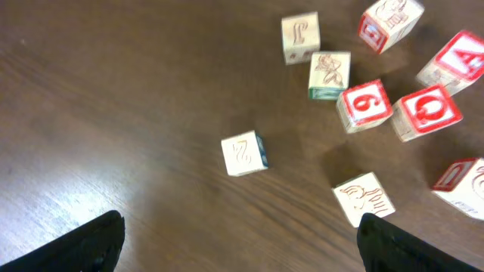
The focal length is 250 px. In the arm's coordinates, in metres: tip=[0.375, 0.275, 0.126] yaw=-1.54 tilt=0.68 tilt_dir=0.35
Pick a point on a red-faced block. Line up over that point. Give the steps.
Red-faced block: at (426, 109)
Where the gripper would land: (277, 203)
Offset right in the picture ≈ 0.114 m
Offset up in the picture ≈ 0.071 m
Picture right, in the arm's axes = (cos(yaw), sin(yaw)) = (cos(-1.54), sin(-1.54)) = (0.031, -1.000)
Picture up, in the arm's axes = (-sin(yaw), cos(yaw)) = (1.000, 0.031)
Move = offset right * picture right + offset up * picture up = 0.114 * (0.031, -1.000) + 0.071 * (1.000, 0.031) = (0.075, -0.112) m
Target = tip + move = (0.375, 0.275) + (0.075, -0.112) = (0.450, 0.163) m
Distance to move = sqrt(0.075^2 + (-0.112)^2) = 0.135 m
Lined up before moving (within 0.02 m)? 0.135 >= 0.02, so no
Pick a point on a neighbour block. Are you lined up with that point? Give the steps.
Neighbour block: at (452, 70)
Where the gripper would land: (277, 203)
Offset right in the picture ≈ 0.137 m
Offset up in the picture ≈ 0.101 m
Picture right, in the arm's axes = (cos(yaw), sin(yaw)) = (cos(-1.54), sin(-1.54)) = (0.031, -1.000)
Picture up, in the arm's axes = (-sin(yaw), cos(yaw)) = (1.000, 0.031)
Move = offset right * picture right + offset up * picture up = 0.137 * (0.031, -1.000) + 0.101 * (1.000, 0.031) = (0.105, -0.134) m
Target = tip + move = (0.375, 0.275) + (0.105, -0.134) = (0.480, 0.141) m
Distance to move = sqrt(0.105^2 + (-0.134)^2) = 0.170 m
Lined up (within 0.02 m)? 0.170 >= 0.02, so no
